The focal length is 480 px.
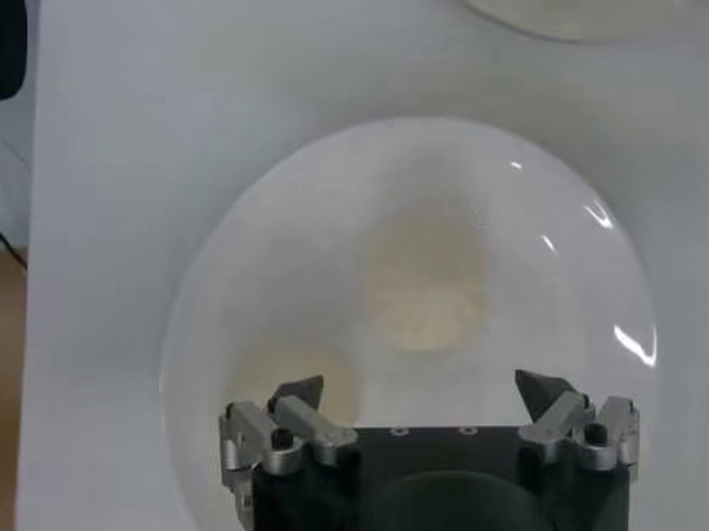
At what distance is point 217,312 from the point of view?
0.891 feet

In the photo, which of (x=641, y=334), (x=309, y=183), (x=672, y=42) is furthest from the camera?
(x=672, y=42)

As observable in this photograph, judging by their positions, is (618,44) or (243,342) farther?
(618,44)

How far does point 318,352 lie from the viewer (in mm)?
290

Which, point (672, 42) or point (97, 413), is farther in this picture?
point (672, 42)

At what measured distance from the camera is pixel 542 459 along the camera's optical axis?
0.141m

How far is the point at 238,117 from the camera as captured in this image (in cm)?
29.1

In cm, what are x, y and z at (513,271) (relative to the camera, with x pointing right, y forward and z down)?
(10.6, 30.7, 0.4)

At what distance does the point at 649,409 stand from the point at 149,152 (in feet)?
1.192

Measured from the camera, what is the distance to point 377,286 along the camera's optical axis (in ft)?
0.970

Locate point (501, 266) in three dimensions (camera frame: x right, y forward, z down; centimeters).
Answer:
(9.7, 30.6, 0.0)

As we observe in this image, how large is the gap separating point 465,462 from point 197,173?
22.3 centimetres

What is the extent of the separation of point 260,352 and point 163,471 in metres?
0.088

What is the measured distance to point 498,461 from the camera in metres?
0.142

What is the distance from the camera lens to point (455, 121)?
0.280 m

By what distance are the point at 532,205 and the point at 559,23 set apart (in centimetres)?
13.3

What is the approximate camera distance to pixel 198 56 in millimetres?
288

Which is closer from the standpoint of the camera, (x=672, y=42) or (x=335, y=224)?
(x=335, y=224)

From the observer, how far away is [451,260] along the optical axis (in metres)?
0.302

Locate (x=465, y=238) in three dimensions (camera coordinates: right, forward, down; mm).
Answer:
(72, 302, -17)

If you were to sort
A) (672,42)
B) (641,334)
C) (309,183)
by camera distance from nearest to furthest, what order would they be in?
(309,183) < (641,334) < (672,42)

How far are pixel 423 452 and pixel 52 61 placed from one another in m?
0.284

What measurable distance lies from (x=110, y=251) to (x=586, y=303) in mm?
296
